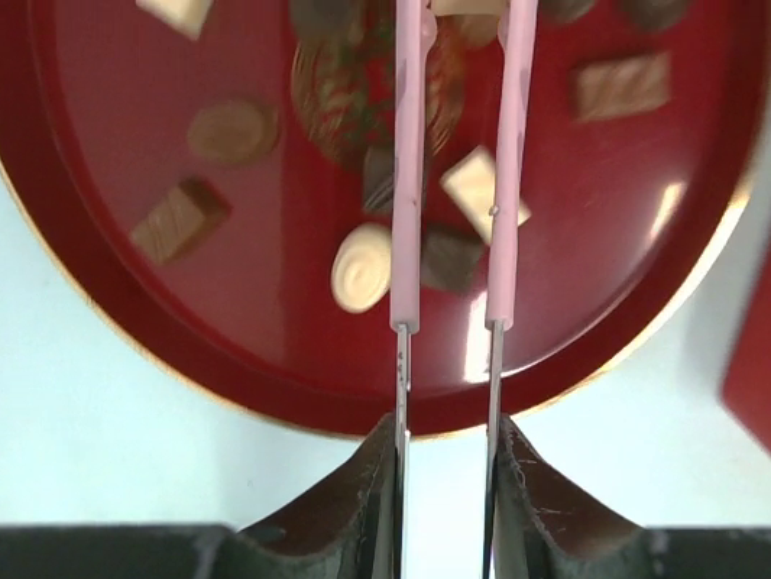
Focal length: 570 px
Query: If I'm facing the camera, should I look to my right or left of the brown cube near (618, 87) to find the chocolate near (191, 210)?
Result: Right
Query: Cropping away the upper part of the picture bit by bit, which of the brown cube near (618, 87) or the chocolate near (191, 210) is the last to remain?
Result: The chocolate
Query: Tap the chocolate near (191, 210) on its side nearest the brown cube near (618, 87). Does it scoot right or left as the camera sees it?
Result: Left
